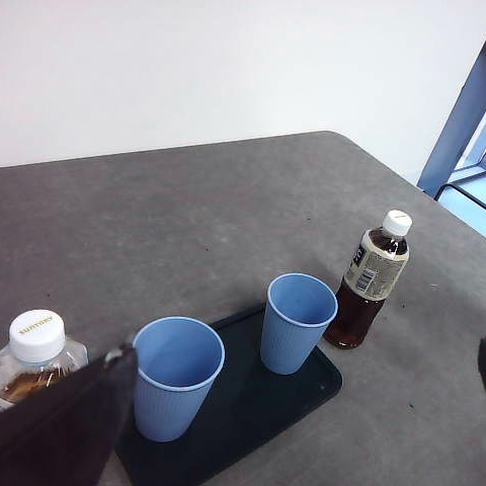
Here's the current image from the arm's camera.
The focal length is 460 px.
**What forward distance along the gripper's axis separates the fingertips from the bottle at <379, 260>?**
Approximately 401 millimeters.

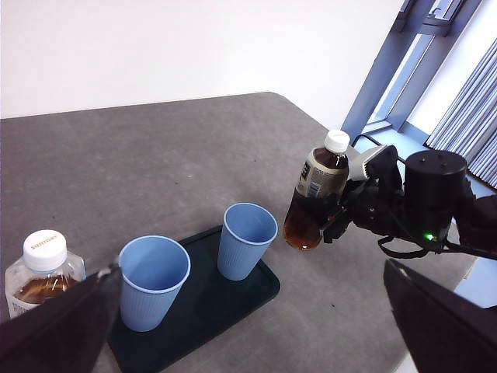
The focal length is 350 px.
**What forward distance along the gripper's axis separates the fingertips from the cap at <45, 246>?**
Approximately 140 millimeters.

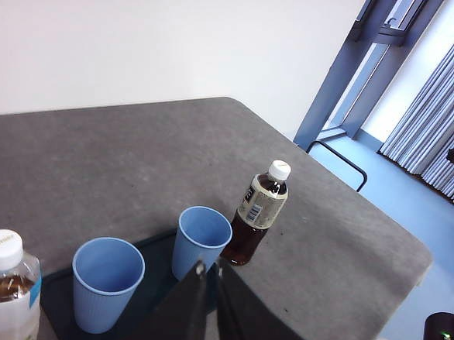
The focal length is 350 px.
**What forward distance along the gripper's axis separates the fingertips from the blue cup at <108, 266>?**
Approximately 295 millimeters.

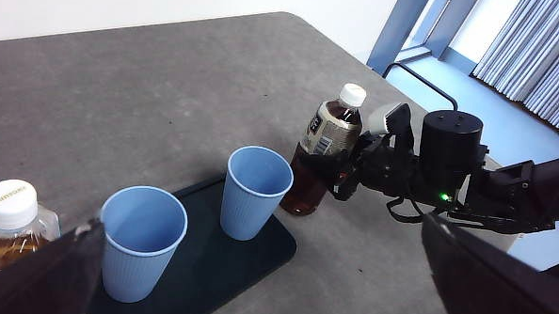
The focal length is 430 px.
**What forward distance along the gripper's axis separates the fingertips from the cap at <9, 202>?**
Approximately 137 millimeters.

